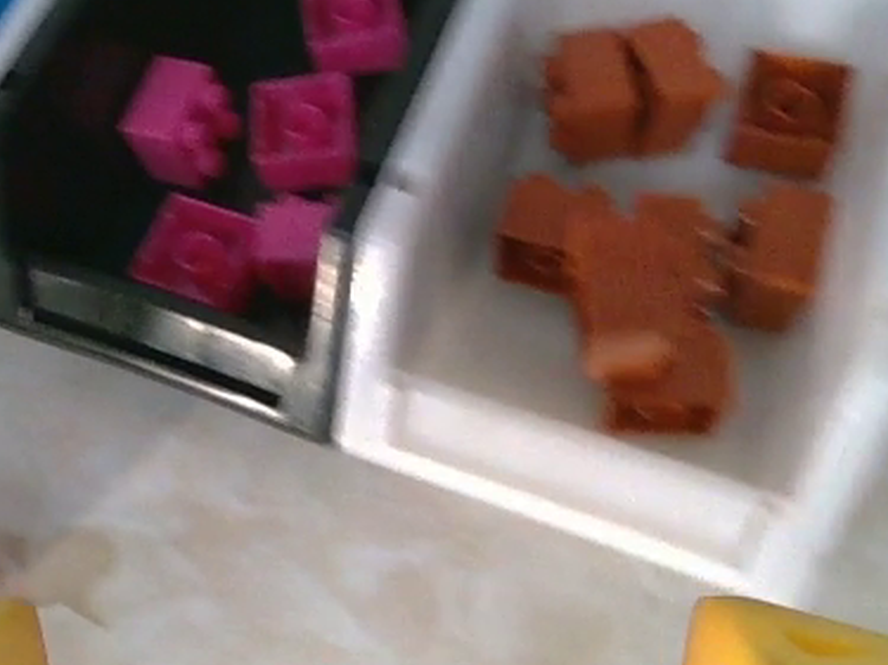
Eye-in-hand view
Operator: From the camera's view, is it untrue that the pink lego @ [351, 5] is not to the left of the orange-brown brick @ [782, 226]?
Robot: yes
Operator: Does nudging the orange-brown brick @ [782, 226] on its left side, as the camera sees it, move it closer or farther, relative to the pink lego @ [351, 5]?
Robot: farther
